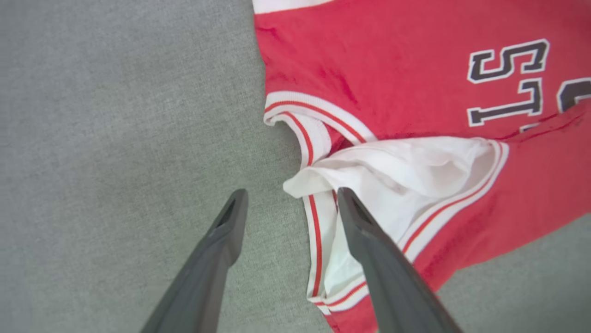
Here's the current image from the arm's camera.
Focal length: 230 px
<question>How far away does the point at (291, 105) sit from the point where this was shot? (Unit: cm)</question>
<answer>The camera is 16.1 cm from the point at (291, 105).</answer>
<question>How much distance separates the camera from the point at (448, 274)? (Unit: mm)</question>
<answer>That's 162 mm.</answer>
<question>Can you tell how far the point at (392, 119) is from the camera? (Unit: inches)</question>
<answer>Roughly 6.4 in from the viewpoint.</answer>
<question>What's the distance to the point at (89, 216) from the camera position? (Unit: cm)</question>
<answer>It's 16.7 cm away.</answer>
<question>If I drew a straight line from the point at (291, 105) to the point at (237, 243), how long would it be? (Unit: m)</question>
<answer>approx 0.105 m</answer>
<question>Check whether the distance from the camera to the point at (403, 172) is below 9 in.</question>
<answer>yes</answer>
